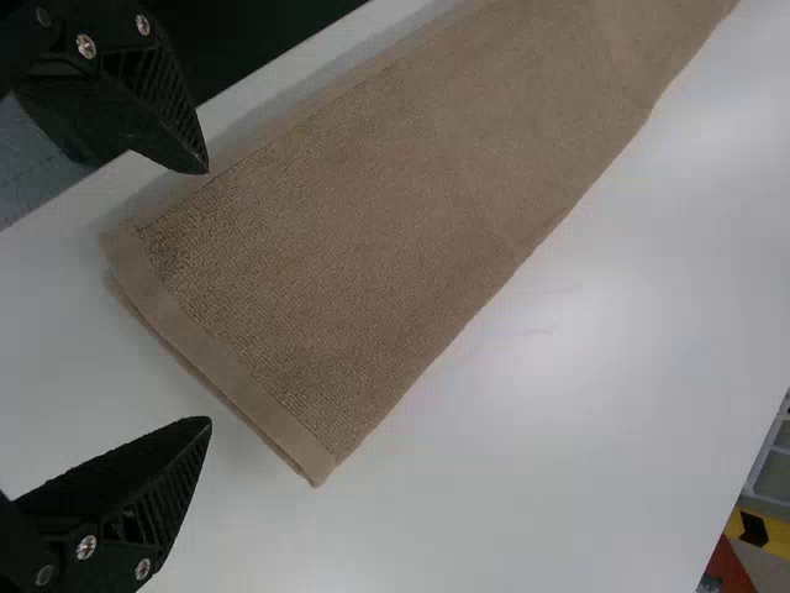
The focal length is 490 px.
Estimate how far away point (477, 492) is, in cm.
33.5
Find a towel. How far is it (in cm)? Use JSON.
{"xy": [396, 221], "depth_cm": 30.5}
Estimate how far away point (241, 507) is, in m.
0.258
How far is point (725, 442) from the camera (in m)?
0.511
